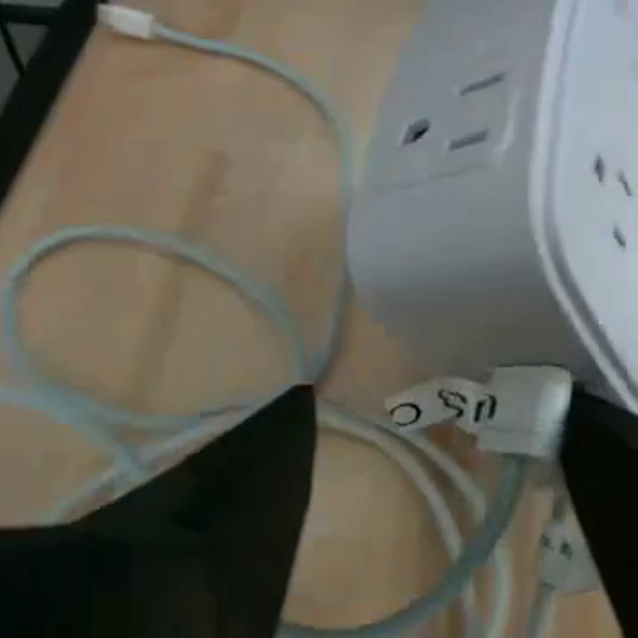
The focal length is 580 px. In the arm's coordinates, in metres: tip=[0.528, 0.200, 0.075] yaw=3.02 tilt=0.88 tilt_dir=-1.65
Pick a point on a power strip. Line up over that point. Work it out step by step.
Power strip: at (528, 234)
Where the gripper would land: (452, 410)
Offset right in the image ≈ 0.010 m
Offset up in the image ≈ 0.014 m
Image right, in the arm's axes = (cos(yaw), sin(yaw)) = (cos(3.02), sin(3.02)) = (-0.993, 0.121)
Image up, in the arm's axes = (-sin(yaw), cos(yaw)) = (-0.121, -0.993)
Move = offset right × image right + offset up × image up = 0.010 × (-0.993, 0.121) + 0.014 × (-0.121, -0.993) = (-0.012, -0.013) m
New position = tip + move = (0.528, 0.200) + (-0.012, -0.013) = (0.516, 0.187) m
Length of the move = √((-0.012)² + (-0.013)²) = 0.018 m
Lined up before moving (within 0.02 m)? 0.018 < 0.02, so yes
